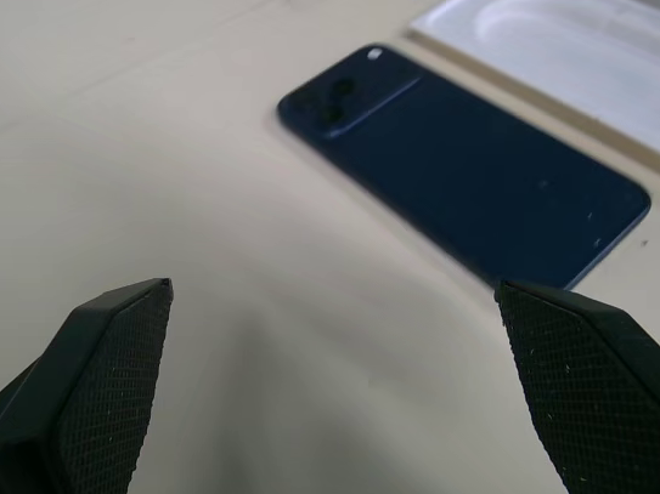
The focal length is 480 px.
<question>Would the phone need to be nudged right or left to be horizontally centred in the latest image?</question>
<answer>left</answer>
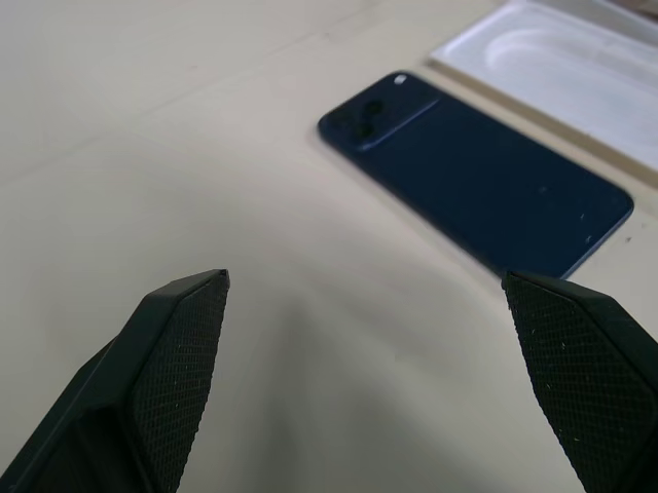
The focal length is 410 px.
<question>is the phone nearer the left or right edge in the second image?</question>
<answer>right</answer>
